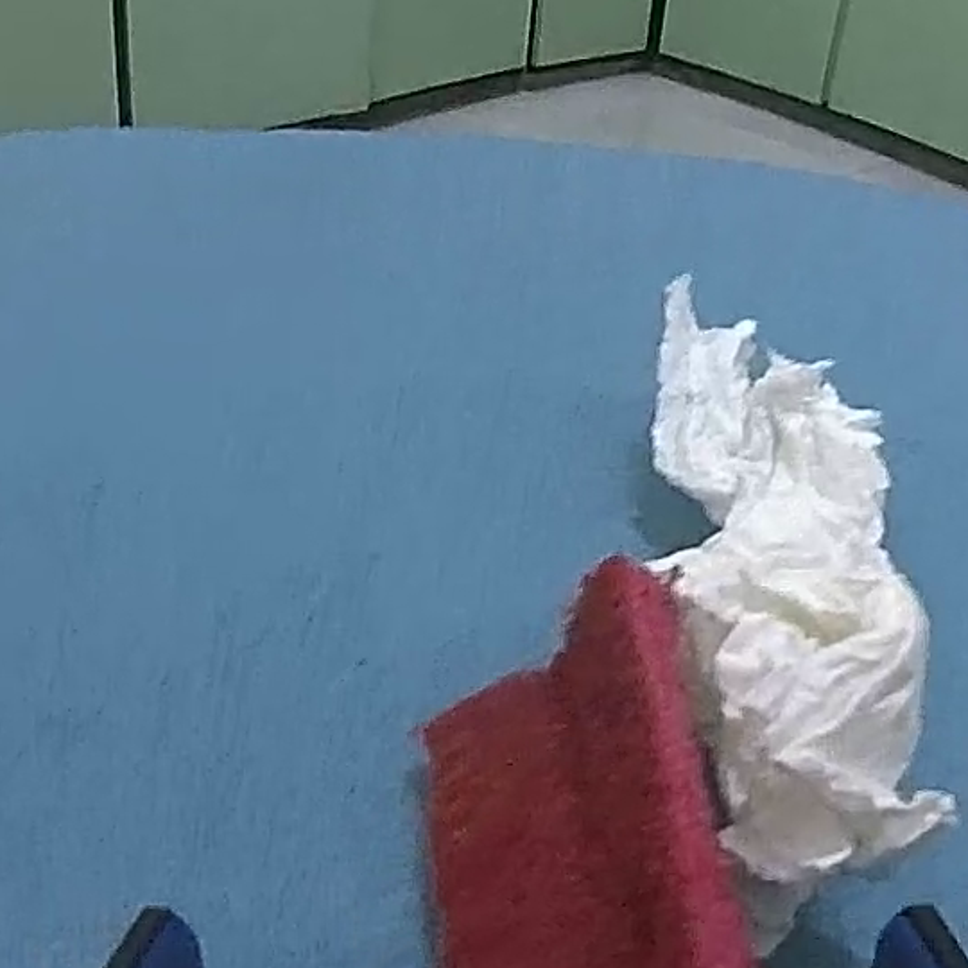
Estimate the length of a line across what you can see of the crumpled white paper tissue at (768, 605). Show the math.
Physical size ≈ 3.2 cm
Edges: (682, 626), (902, 573)
Apparent size = √((902 − 682)² + (626 − 573)²) = 226 px
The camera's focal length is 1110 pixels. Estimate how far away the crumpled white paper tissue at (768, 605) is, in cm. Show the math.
Distance from the camera = focal length × physical size ÷ apparent size = 1110 × 3.2 ÷ 226 = 15.7 cm
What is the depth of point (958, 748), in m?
0.191
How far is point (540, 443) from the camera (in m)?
0.244
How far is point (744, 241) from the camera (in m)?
0.339
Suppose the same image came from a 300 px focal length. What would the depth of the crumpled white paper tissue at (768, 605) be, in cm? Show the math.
Distance from the camera = focal length × physical size ÷ apparent size = 300 × 3.2 ÷ 226 = 4.2 cm
